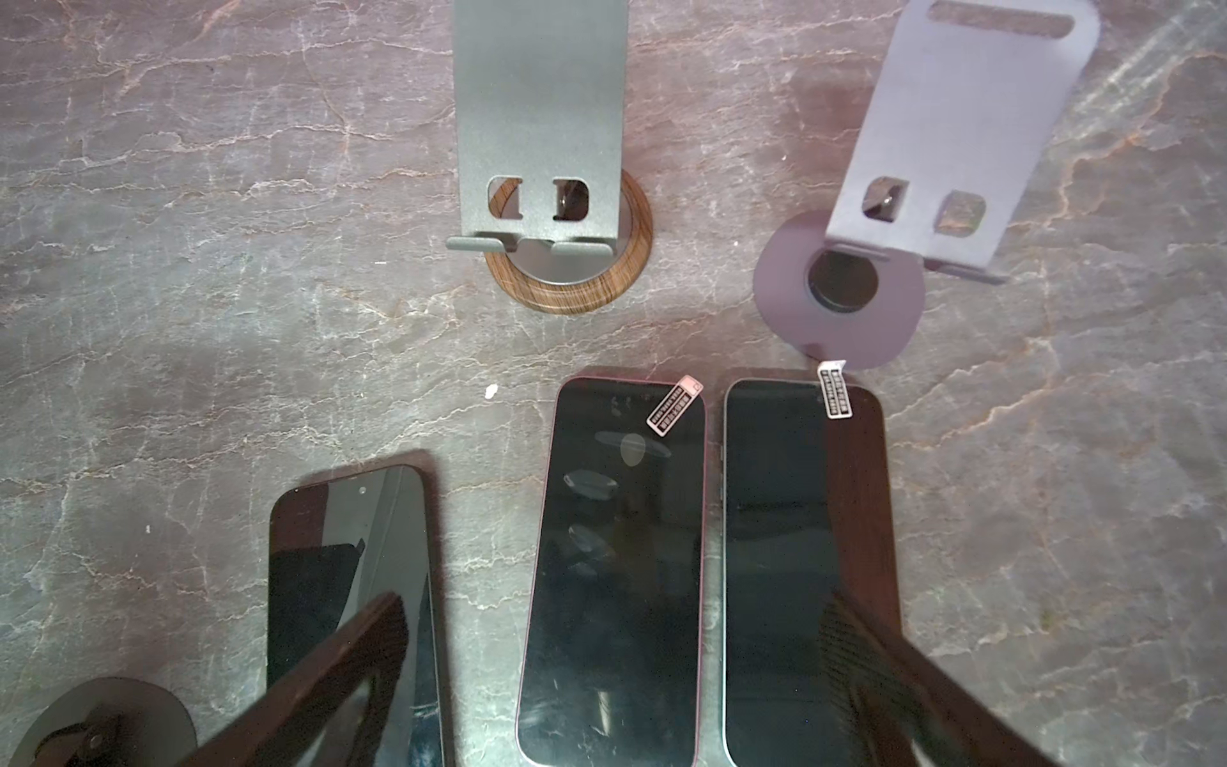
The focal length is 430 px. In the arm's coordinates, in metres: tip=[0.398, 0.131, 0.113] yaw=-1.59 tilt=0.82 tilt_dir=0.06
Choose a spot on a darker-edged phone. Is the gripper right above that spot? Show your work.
Darker-edged phone: at (802, 461)
Going straight down, the gripper lands at: (619, 581)
Gap right in the image ≈ 0.081 m
Gap up in the image ≈ 0.046 m
Image right, in the arm's axes = (cos(yaw), sin(yaw)) = (cos(-1.59), sin(-1.59)) = (-0.019, -1.000)
Image up, in the arm's axes = (-sin(yaw), cos(yaw)) = (1.000, -0.019)
Move = gap right · image right + gap up · image up = 0.081 · (-0.019, -1.000) + 0.046 · (1.000, -0.019) = (0.044, -0.082) m
Target = tip + move = (0.398, 0.131) + (0.044, -0.082) = (0.442, 0.049) m
Length of the move = √(0.044² + (-0.082)²) = 0.093 m
Lined up (within 0.02 m)? 0.093 ≥ 0.02, so no
